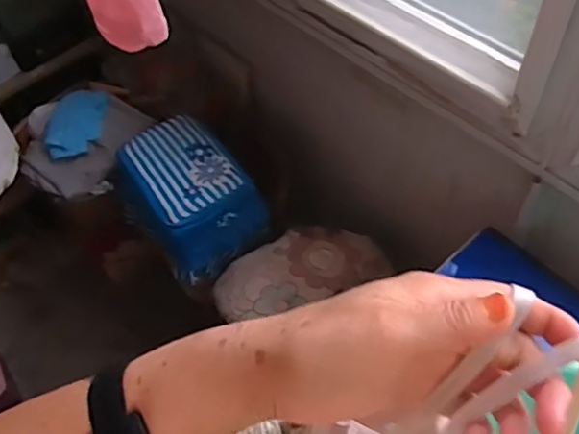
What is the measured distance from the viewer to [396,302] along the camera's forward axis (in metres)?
0.263

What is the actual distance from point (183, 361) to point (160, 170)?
3.436ft

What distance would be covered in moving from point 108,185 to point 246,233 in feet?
1.241

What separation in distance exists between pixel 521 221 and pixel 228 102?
2.619 ft

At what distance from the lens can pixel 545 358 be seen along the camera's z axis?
0.274m

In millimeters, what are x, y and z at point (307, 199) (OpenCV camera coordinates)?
(43, -42, 1381)

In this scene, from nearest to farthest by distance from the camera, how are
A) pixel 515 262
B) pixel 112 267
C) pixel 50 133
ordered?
pixel 515 262 < pixel 50 133 < pixel 112 267

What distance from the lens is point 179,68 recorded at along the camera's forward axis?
1.540 meters

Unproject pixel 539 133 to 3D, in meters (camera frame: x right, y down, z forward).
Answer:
(0.358, -0.119, 0.830)

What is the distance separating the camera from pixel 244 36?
1.435 metres

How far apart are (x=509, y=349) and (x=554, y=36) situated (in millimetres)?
571

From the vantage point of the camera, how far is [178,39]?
60.25 inches

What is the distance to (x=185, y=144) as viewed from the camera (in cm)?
134.5

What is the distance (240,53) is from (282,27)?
0.481ft

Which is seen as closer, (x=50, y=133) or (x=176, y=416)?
(x=176, y=416)

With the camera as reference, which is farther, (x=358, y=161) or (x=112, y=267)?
(x=112, y=267)

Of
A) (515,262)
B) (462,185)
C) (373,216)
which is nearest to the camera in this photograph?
(515,262)

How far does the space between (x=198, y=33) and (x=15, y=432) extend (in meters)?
1.335

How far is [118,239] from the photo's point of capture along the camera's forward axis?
5.348ft

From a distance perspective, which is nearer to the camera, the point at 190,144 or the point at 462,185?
the point at 462,185

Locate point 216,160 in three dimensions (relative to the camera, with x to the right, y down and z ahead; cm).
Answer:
(-16.4, -12.6, 132.5)

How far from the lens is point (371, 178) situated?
1256 millimetres

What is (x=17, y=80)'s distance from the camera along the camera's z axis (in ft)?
4.859
